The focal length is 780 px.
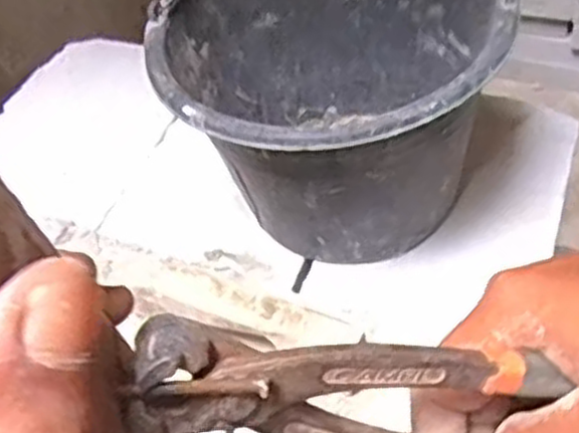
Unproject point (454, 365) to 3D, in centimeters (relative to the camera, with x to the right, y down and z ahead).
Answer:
(4.8, 4.3, 22.4)

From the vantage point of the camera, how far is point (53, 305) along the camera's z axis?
0.419 feet

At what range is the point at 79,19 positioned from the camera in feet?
5.743

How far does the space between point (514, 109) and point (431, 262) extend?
20.6 centimetres

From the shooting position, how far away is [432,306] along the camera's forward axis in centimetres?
63.8

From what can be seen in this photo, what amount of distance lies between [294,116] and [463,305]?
243 millimetres

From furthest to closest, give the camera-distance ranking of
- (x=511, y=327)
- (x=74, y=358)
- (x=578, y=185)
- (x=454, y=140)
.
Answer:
(x=578, y=185), (x=454, y=140), (x=511, y=327), (x=74, y=358)

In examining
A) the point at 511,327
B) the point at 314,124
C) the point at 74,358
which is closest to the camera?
the point at 74,358

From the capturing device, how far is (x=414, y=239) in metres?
0.638

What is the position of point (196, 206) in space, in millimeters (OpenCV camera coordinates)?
(-84, -9, 720)

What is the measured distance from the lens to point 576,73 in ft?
6.129

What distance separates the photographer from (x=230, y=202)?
717mm

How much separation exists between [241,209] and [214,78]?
0.392 ft

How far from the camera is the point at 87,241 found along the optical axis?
69.2cm

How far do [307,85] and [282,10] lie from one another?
0.251ft

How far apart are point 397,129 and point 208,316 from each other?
0.200 m

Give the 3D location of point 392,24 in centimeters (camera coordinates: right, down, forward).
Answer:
(9.3, -17.2, 69.9)

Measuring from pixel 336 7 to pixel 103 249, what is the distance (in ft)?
0.978

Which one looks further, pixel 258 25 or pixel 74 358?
pixel 258 25

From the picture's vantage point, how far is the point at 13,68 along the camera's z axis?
162.0 cm

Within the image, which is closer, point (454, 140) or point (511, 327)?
point (511, 327)

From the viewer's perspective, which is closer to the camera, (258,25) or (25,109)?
(258,25)

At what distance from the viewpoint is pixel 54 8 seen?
1672 mm
